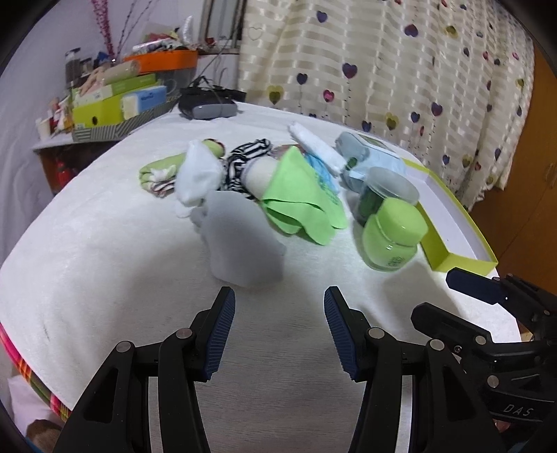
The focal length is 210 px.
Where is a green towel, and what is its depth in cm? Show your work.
Position in the image: (295, 200)
Edges: (274, 172), (330, 240)
Span in the image = sqrt((330 - 274)^2 + (240 - 172)^2) = 88 px
Real span ≈ 8.6 cm
Depth = focal length * real span / span in the image = 210 * 8.6 / 88 = 20.5 cm
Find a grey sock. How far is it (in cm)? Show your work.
Position in the image: (246, 253)
Edges: (209, 250), (270, 226)
Span in the image = sqrt((270 - 209)^2 + (250 - 226)^2) = 66 px
Real span ≈ 4.8 cm
Depth = focal length * real span / span in the image = 210 * 4.8 / 66 = 15.3 cm
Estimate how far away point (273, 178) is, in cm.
19.2
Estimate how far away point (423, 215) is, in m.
0.237
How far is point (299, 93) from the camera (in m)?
0.638
